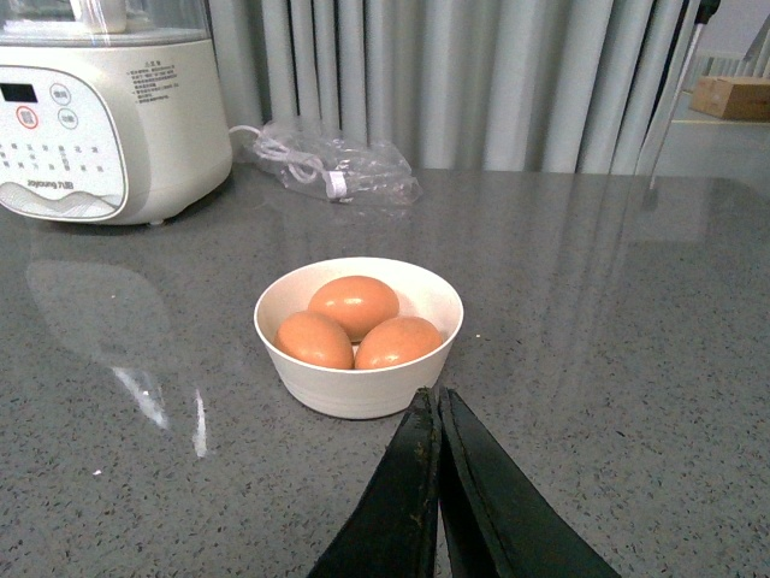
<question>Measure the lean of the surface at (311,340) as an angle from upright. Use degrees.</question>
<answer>76°</answer>
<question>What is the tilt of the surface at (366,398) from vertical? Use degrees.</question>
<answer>16°</answer>
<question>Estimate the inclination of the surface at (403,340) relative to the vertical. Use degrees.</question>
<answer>79°</answer>
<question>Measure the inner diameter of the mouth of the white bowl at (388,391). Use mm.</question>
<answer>111 millimeters</answer>
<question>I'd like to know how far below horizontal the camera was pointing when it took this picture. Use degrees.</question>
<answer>30°</answer>
